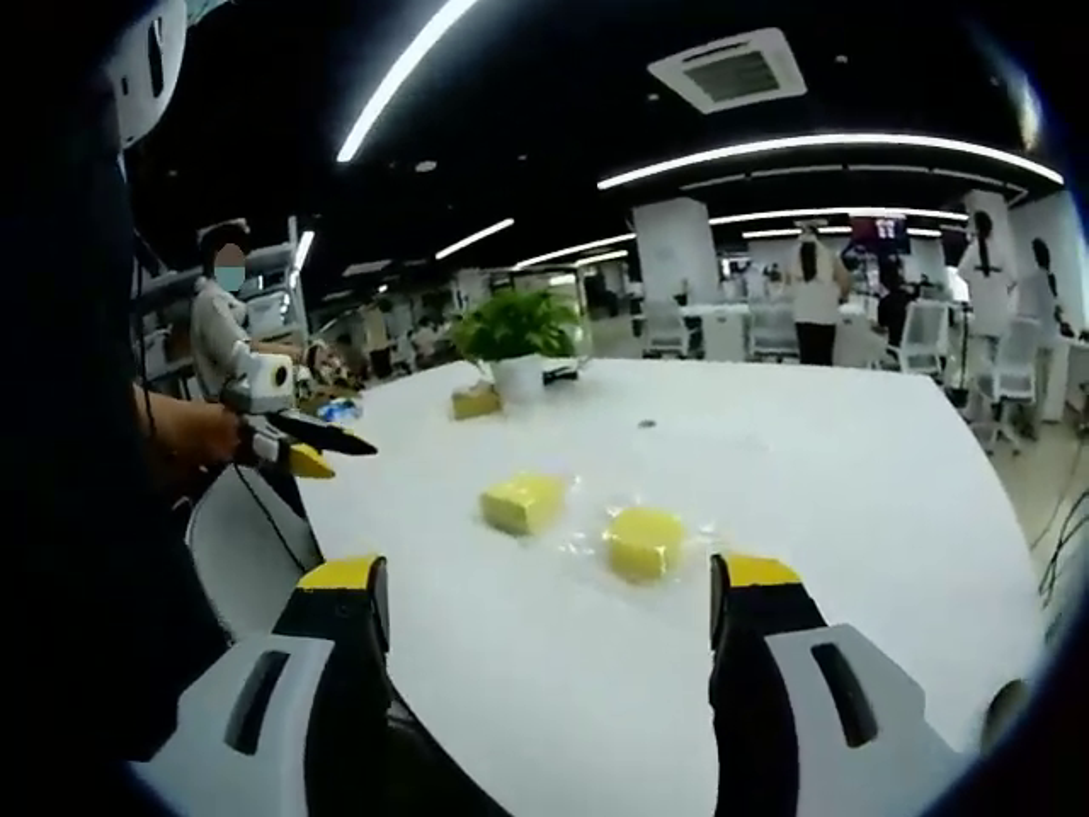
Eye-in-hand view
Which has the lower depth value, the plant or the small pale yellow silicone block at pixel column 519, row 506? small pale yellow silicone block
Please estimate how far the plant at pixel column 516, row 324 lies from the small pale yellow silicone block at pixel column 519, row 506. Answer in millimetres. 619
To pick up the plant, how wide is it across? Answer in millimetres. 180
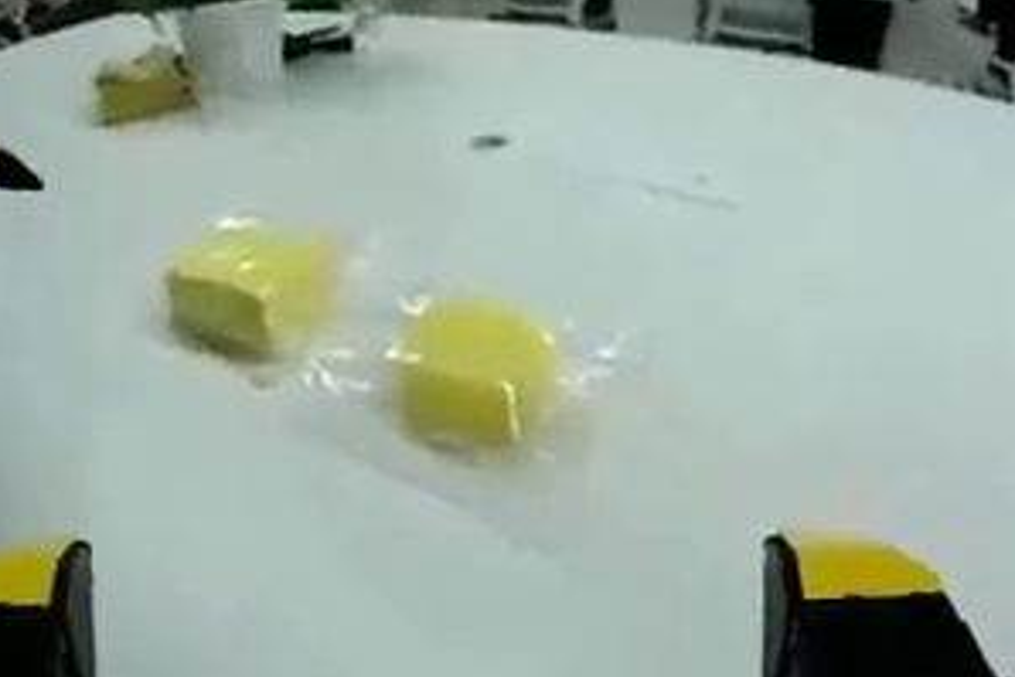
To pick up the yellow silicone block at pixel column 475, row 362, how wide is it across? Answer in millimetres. 74
